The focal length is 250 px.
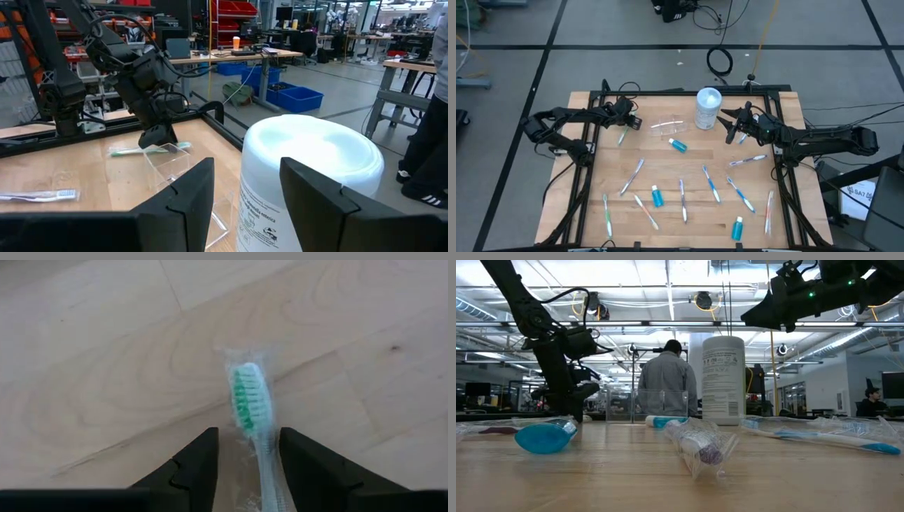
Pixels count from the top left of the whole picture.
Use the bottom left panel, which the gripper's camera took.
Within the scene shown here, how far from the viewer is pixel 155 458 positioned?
3.72 inches

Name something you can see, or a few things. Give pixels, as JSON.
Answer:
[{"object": "clear wrapper", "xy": [248, 397]}]

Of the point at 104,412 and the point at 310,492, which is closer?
the point at 310,492

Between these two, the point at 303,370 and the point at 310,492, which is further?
the point at 303,370

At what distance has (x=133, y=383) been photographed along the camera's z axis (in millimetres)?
99

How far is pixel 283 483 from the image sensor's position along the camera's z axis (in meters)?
0.09

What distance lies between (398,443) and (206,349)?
0.274 ft

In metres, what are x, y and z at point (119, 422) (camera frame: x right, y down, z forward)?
(-0.041, 0.014, 0.097)

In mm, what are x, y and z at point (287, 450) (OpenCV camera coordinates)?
(24, 24, 92)

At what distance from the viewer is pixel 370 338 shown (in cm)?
10.1

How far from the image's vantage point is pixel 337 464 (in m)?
0.07

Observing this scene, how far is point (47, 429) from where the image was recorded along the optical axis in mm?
97

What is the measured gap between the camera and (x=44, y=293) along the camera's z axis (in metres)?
0.10

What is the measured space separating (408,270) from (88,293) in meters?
0.14

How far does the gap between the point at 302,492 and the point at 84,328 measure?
105mm

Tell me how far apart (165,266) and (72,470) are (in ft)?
0.30

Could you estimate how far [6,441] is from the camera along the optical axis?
96 millimetres
